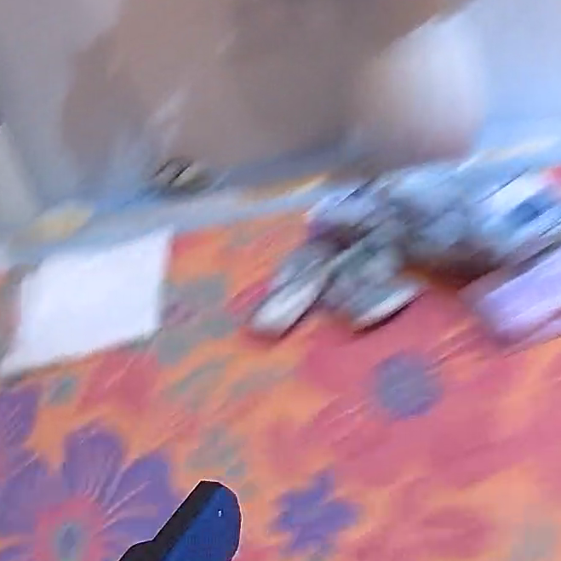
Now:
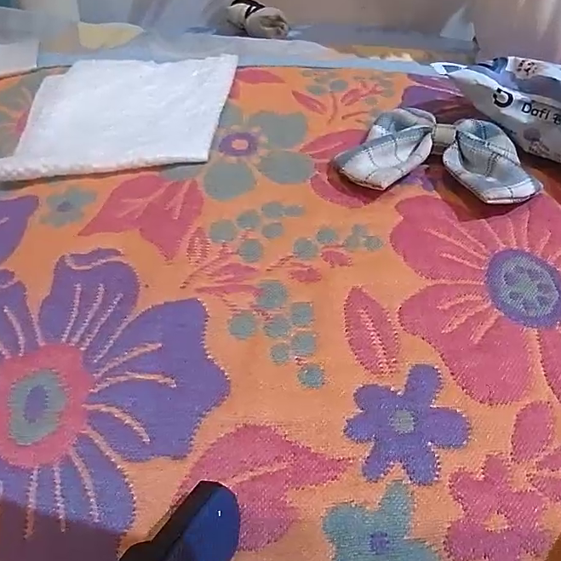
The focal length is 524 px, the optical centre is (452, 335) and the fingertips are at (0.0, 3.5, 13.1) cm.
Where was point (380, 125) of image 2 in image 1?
[284, 269]
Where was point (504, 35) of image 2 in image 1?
[385, 145]
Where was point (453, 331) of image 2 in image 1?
[349, 434]
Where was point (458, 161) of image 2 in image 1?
[350, 284]
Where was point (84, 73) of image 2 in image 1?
[51, 269]
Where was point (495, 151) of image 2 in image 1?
[374, 270]
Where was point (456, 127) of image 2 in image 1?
[345, 253]
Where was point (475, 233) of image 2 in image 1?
[365, 346]
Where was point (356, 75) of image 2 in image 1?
[260, 226]
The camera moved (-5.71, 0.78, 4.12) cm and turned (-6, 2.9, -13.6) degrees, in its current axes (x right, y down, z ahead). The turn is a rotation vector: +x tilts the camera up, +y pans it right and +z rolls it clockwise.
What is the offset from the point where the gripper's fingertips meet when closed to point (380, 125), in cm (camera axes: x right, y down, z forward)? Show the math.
Match in image 1: (284, 269)
Lens distortion: large, but it has little effect on this depth
Without the rotation = (284, 269) rotated by (6, -2.9, 13.6) degrees = (278, 168)
Parallax in x = 278 - 380 = -102 px
Pixels from centre = 278 - 452 = -174 px
Depth = (focal length * move right - pixels from centre * move ahead) / parallax = (524 * (-5.71) - (-174) * 4.12) / (-102) = (-2992.04 - (-716.88)) / (-102) = -2275.16 / (-102) = 22.3 cm
Right of the camera ≈ -3.2 cm
Down from the camera ≈ -9.5 cm
From the fingertips = (right, down, depth) - fingertips = (-3.2, -9.5, 22.3) - (0.0, 3.5, 13.1) = (-3.2, -13.0, 9.2) cm
Between the fingers? no
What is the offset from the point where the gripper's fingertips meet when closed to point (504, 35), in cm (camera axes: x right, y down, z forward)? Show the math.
Match in image 1: (385, 145)
Lens distortion: too large to triangulate
Estimated depth ≈ 27.2 cm
Right of the camera ≈ 3.1 cm
Down from the camera ≈ -17.7 cm
From the fingertips = (right, down, depth) - fingertips = (3.1, -17.7, 27.2) - (0.0, 3.5, 13.1) = (3.1, -21.2, 14.1) cm
Between the fingers? no
